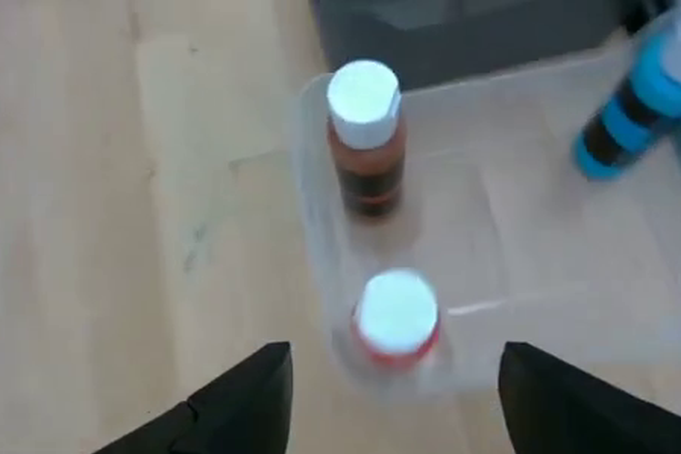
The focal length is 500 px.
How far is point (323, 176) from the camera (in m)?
0.274
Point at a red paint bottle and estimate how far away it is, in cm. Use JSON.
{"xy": [393, 318], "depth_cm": 15.1}
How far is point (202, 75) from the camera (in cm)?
29.2
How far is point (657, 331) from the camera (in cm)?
24.6
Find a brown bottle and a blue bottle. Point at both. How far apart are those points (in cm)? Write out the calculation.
Brown bottle: pixel (364, 116), depth ≈ 16.8 cm
Blue bottle: pixel (648, 91), depth ≈ 19.8 cm
Offset in the image plane ≈ 11.8 cm
Depth offset = 19.8 − 16.8 = 3.0 cm
Distance = √(offset in the image plane² + depth offset²) = √(11.8² + 3.0²) = 12.2 cm
